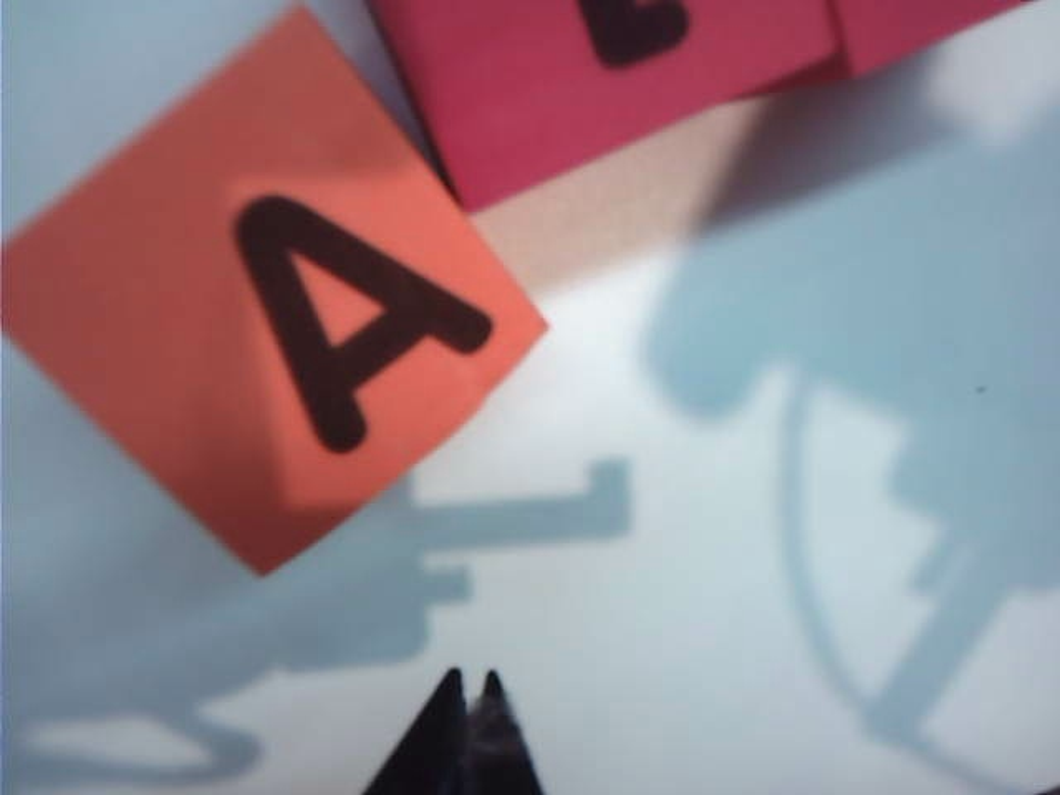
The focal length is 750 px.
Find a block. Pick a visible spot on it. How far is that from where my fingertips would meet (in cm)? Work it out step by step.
Where the fingertips would meet: pixel (470, 700), depth ~ 9.5 cm
Block: pixel (262, 297), depth ~ 9.5 cm
Ahead = object depth - fingertip depth = 9.5 - 9.5 = 0.0 cm
Right of the fingertips ~ -2.6 cm
Down from the fingertips ~ -5.1 cm
Distance = sqrt(ahead**2 + right**2 + down**2) = sqrt(0.0**2 + (-2.6)**2 + (-5.1)**2) = 5.7 cm
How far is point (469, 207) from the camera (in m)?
0.10
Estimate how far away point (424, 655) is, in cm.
17.0
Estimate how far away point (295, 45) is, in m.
0.09
